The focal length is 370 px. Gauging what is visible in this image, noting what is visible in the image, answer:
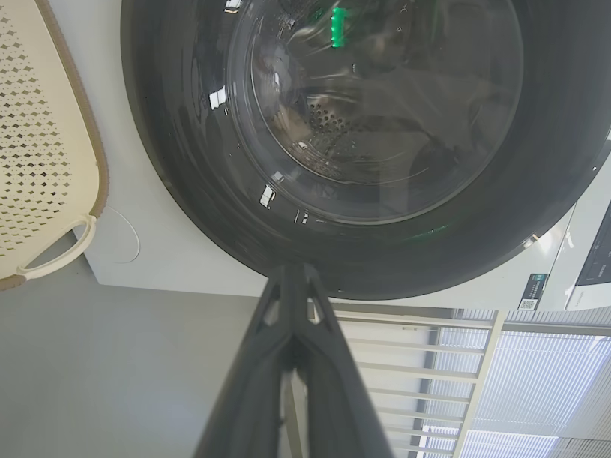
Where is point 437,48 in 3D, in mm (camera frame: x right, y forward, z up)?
(134, 359, 183)

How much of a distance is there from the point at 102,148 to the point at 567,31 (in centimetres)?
49.4

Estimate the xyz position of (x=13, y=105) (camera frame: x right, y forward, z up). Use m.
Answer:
(-0.336, 0.403, 0.142)

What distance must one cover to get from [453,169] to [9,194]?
0.528 m

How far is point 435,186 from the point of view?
1.340ft

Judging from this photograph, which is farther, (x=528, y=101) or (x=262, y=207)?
(x=262, y=207)

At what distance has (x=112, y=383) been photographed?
0.671m

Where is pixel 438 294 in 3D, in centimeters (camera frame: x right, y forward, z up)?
(17.7, 49.1, -8.6)

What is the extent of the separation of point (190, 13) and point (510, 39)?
0.975 feet

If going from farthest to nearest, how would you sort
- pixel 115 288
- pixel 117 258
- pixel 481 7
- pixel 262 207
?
1. pixel 115 288
2. pixel 117 258
3. pixel 262 207
4. pixel 481 7

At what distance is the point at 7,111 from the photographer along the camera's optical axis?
40.7 centimetres

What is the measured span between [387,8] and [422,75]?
2.98 inches

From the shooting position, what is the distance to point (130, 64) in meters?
0.348

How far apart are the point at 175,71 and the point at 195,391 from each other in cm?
91.3

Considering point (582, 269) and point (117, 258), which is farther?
point (117, 258)

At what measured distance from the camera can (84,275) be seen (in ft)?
1.959

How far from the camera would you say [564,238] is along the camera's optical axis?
41.4 centimetres

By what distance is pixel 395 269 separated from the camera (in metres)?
0.426

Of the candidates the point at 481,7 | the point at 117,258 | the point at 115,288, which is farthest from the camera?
the point at 115,288

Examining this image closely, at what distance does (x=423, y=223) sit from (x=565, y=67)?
0.639ft

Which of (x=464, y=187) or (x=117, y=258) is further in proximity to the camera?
(x=117, y=258)

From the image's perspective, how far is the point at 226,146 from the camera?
393 millimetres

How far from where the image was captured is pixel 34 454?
50.2 centimetres
